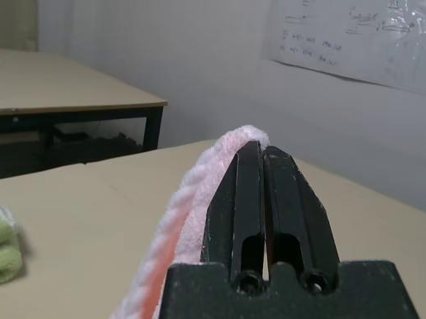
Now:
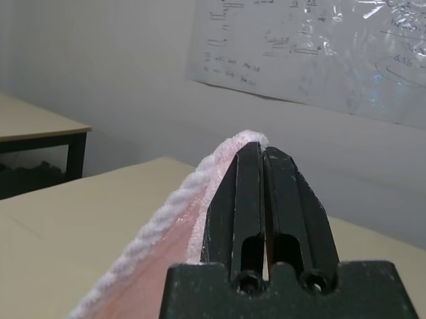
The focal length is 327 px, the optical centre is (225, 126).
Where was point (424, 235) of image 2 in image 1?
out of view
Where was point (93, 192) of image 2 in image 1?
[171, 162]
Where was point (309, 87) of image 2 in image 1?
[397, 68]
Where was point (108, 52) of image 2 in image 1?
[185, 29]
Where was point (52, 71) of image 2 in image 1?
[132, 48]
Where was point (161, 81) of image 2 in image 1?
[235, 59]
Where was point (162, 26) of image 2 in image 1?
[239, 3]
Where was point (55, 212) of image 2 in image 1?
[139, 178]
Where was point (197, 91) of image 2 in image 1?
[271, 70]
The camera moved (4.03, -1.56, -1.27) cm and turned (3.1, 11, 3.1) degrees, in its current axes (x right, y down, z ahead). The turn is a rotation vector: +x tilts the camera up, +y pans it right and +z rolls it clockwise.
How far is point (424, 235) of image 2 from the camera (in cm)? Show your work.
Same point in image 1: out of view, so can't triangulate
Depth ≈ 109.4 cm
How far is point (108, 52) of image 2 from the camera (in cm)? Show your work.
Same point in image 1: (185, 29)
Lens distortion: small
With the camera's turn undone = (185, 29) rotated by (-3.1, -11, -3.1) degrees = (115, 48)
Shift in x = 115 - 108 = 7 px, too small to triangulate
Depth ≈ 167.2 cm
